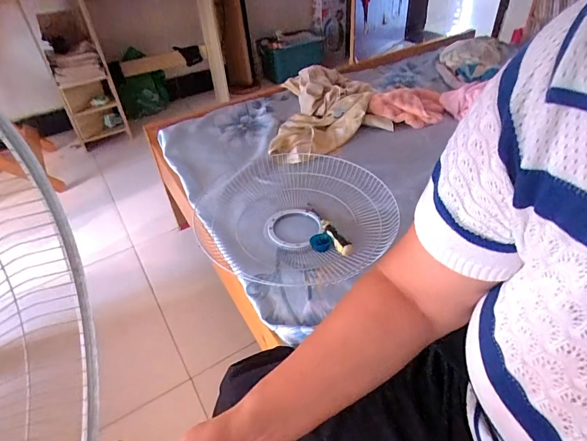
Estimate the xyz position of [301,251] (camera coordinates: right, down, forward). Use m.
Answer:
(0.017, 0.064, 0.799)

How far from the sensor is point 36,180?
328 millimetres

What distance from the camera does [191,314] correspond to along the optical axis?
3.827 feet

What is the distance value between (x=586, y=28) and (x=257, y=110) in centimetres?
111.1

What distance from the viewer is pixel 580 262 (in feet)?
0.696

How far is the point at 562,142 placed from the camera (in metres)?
0.204

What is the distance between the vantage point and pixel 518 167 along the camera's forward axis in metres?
0.222

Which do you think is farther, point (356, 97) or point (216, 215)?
point (356, 97)

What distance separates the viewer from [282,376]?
1.161ft

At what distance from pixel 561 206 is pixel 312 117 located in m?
1.039

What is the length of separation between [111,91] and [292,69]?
43.75 inches

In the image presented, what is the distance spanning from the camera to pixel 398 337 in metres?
0.358

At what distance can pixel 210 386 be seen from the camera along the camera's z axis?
0.951 m

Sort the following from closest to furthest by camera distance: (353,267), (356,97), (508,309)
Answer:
(508,309) → (353,267) → (356,97)

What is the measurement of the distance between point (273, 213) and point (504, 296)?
0.642m

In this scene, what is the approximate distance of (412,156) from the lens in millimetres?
1060

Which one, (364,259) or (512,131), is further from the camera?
(364,259)

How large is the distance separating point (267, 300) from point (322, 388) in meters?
0.391

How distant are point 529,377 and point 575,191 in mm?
121

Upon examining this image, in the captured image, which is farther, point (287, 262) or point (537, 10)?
point (537, 10)

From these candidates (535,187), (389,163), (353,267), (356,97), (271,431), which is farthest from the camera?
(356,97)

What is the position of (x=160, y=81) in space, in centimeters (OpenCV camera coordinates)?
(-71.0, -74.0, 204.9)

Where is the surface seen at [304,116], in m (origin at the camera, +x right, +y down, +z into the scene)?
(0.035, -0.323, 1.191)
